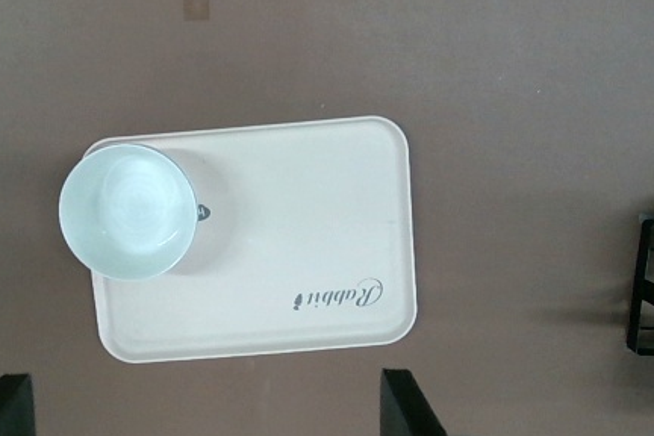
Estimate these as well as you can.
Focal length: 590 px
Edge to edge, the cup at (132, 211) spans 12.0 cm.
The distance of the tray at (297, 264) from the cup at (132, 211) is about 16.4 cm.
